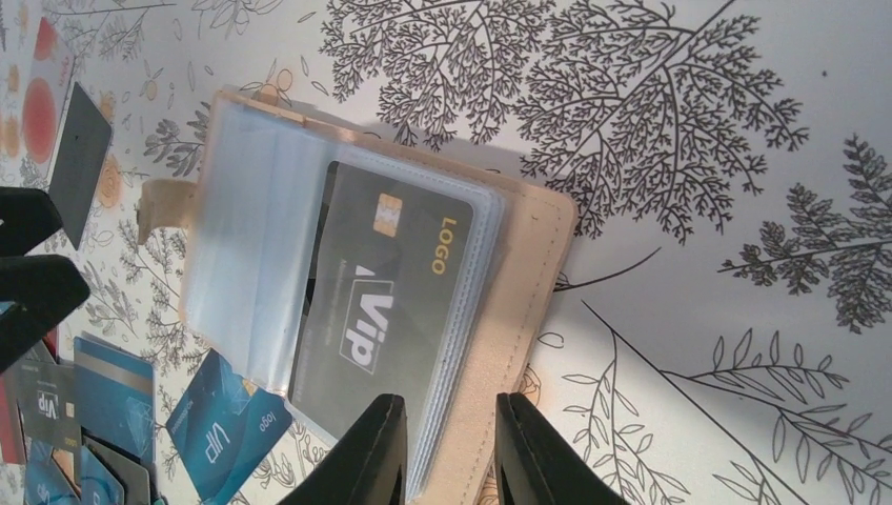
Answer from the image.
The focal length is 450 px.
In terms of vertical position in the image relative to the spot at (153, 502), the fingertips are further up.
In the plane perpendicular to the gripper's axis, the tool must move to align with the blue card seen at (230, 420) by 99 mm left and 77 mm down.
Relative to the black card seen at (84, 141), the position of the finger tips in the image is lower.
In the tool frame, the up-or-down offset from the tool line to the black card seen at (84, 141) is 21 mm up.
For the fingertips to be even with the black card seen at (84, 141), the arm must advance 183 mm.
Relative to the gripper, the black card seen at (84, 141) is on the left.
